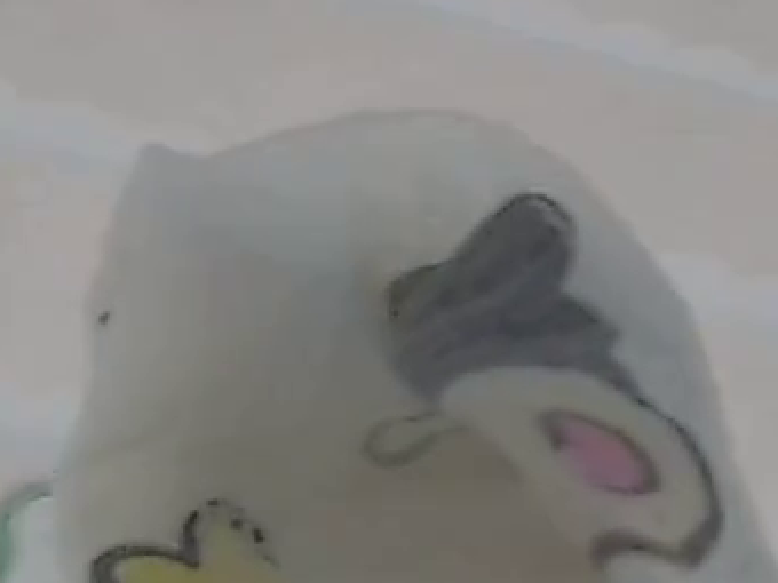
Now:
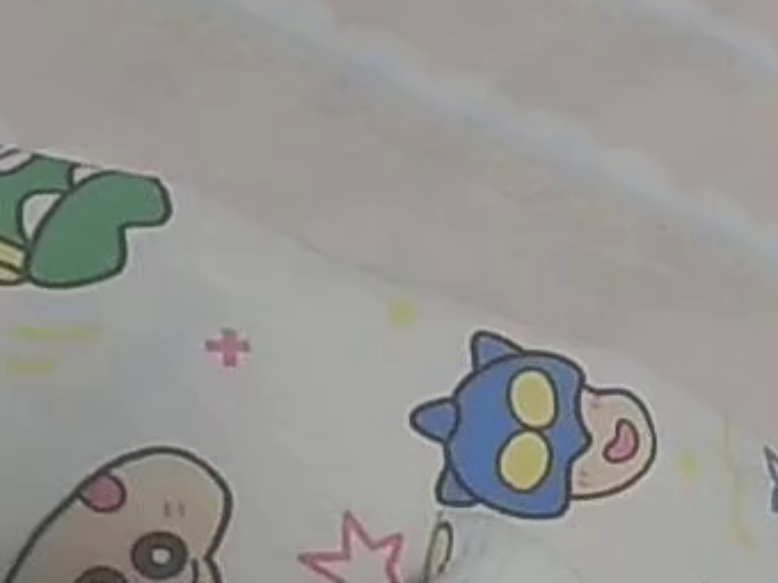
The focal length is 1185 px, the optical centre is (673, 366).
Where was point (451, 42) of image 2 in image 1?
out of view
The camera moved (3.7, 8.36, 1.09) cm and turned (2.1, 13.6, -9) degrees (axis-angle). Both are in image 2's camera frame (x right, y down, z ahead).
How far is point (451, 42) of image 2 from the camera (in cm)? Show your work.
In image 1: out of view, so can't triangulate
Depth ≈ 34.6 cm
